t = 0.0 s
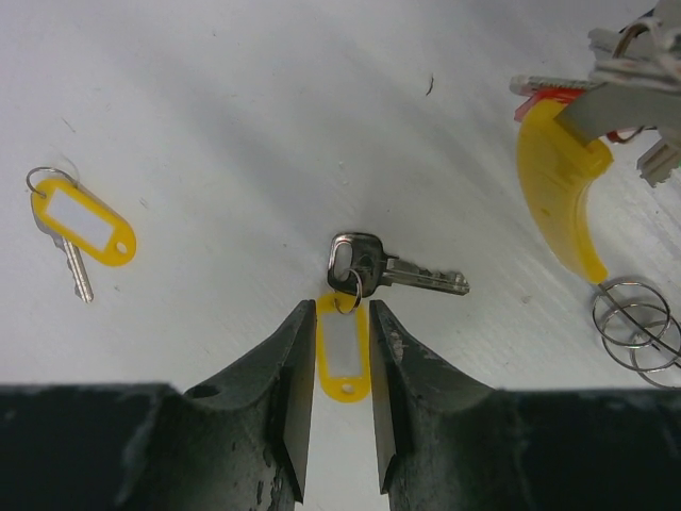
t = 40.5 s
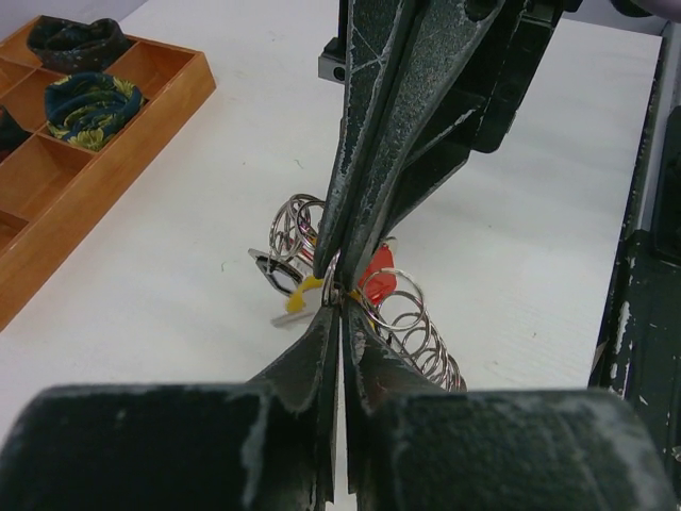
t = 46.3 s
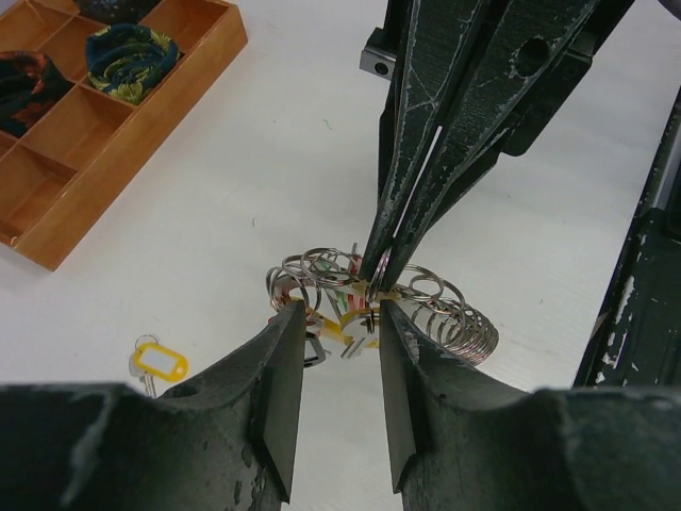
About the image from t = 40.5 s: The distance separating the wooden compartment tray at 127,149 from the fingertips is 360 mm.
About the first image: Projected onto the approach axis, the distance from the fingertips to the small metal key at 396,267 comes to 13 mm.
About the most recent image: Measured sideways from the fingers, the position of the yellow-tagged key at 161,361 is 151 mm to the left.
